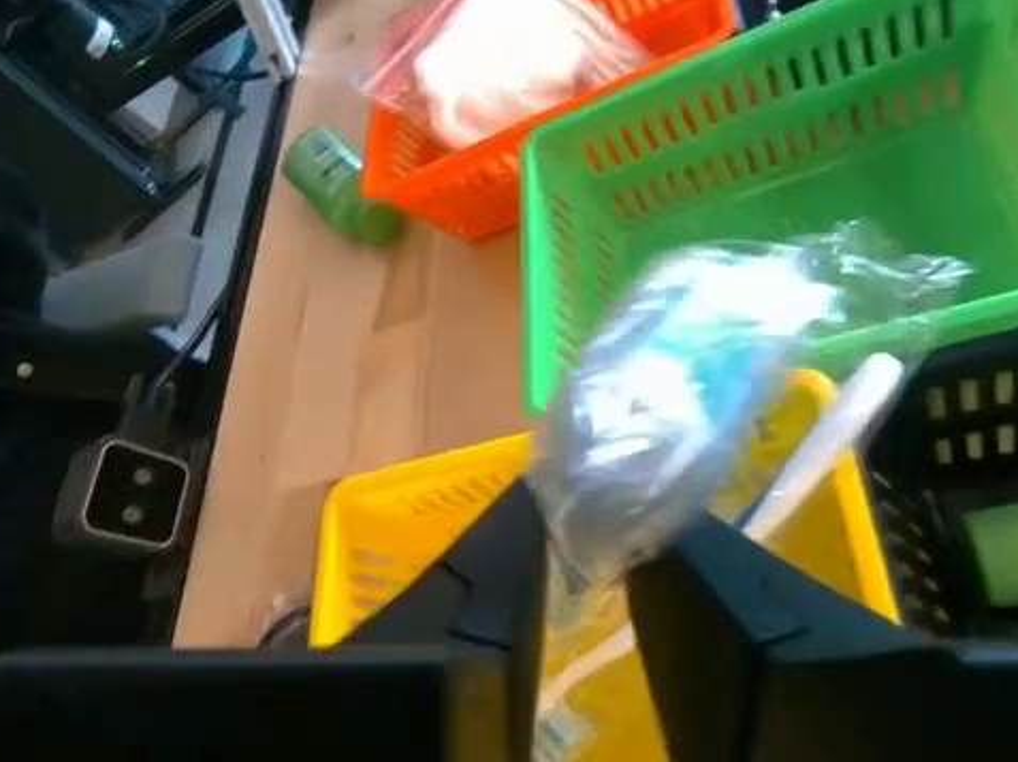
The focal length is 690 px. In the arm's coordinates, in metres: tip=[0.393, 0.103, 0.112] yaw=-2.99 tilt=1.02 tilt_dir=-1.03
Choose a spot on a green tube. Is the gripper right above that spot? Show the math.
Green tube: at (321, 165)
Going straight down, the gripper lands at: (776, 623)
Gap right in the picture ≈ -0.182 m
Gap up in the picture ≈ 0.245 m
Picture right, in the arm's axes = (cos(yaw), sin(yaw)) = (cos(-2.99), sin(-2.99)) = (-0.989, -0.151)
Picture up, in the arm's axes = (-sin(yaw), cos(yaw)) = (0.151, -0.989)
Move = gap right × picture right + gap up × picture up = -0.182 × (-0.989, -0.151) + 0.245 × (0.151, -0.989) = (0.217, -0.215) m
Target = tip + move = (0.393, 0.103) + (0.217, -0.215) = (0.610, -0.112) m
Distance to move = √(0.217² + (-0.215)²) = 0.305 m
Lined up (within 0.02 m)? 0.305 ≥ 0.02, so no
